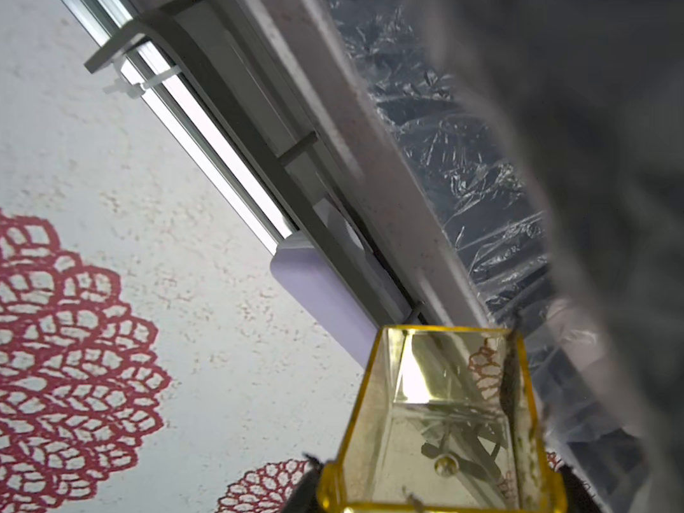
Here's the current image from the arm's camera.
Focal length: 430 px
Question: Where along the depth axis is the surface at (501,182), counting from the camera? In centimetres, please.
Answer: 20.0

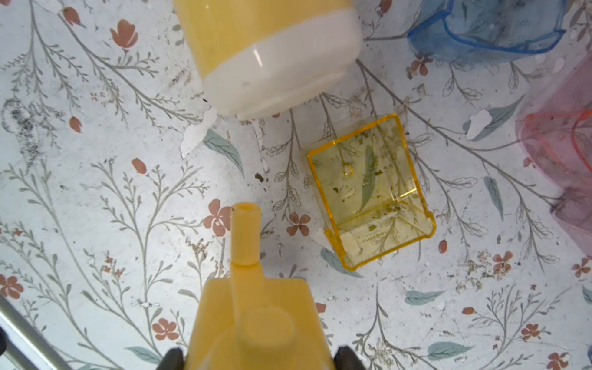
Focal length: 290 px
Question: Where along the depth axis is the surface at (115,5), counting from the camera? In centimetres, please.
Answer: 13.4

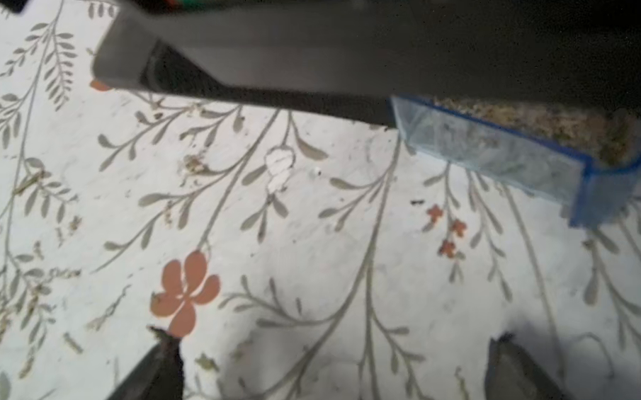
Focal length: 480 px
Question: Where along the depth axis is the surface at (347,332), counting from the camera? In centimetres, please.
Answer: 11.7

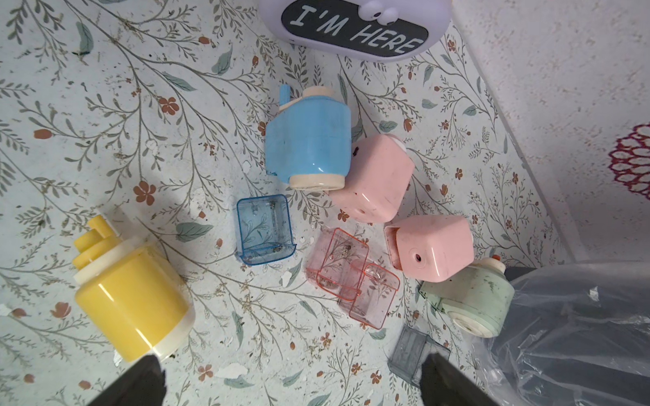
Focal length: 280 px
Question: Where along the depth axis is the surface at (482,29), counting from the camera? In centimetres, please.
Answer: 46.0

